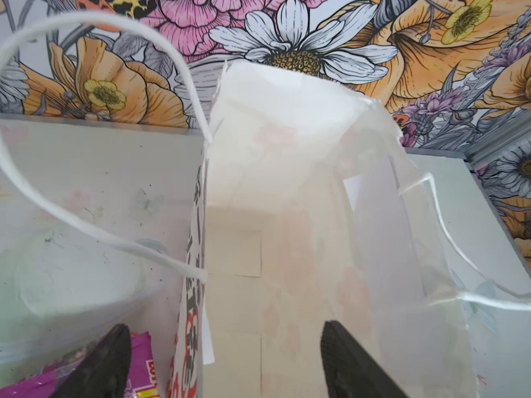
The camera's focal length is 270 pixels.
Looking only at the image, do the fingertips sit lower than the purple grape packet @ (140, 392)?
No.
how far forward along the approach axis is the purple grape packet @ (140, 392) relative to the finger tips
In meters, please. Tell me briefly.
0.083 meters.
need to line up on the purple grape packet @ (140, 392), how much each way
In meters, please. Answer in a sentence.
I'd say 0.078 meters left and 0.183 meters down.
